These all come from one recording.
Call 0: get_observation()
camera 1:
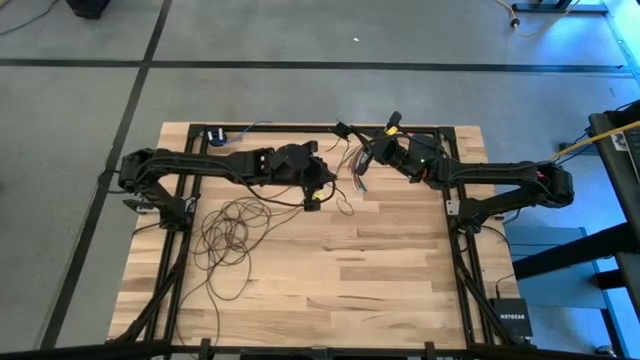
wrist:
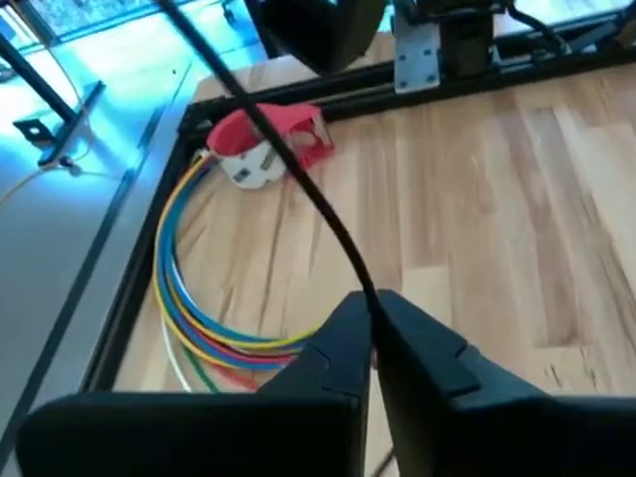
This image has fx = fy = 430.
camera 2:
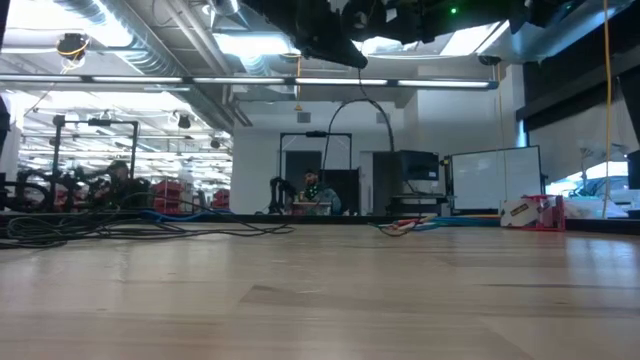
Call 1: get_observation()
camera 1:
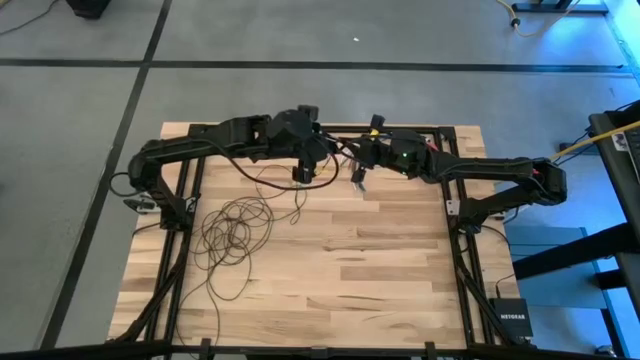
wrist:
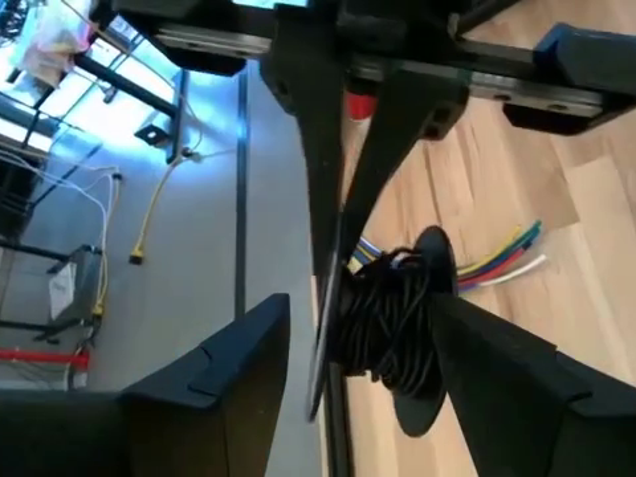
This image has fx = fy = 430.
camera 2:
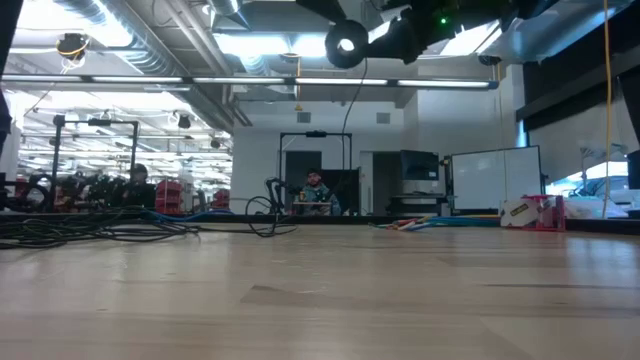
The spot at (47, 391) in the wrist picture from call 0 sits 1.47 meters from the camera.
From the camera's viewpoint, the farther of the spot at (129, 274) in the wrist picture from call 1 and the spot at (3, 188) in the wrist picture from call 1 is the spot at (3, 188) in the wrist picture from call 1.
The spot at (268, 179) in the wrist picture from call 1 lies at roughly 2.06 meters from the camera.
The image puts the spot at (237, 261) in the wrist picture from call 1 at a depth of 2.02 meters.
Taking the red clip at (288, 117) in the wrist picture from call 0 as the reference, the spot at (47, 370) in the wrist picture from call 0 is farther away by 1.06 meters.
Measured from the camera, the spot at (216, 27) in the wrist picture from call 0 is 2.86 meters away.
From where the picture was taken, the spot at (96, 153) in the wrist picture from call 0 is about 2.38 meters away.
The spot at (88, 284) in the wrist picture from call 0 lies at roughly 1.74 meters from the camera.
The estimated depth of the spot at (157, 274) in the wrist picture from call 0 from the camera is 0.45 meters.
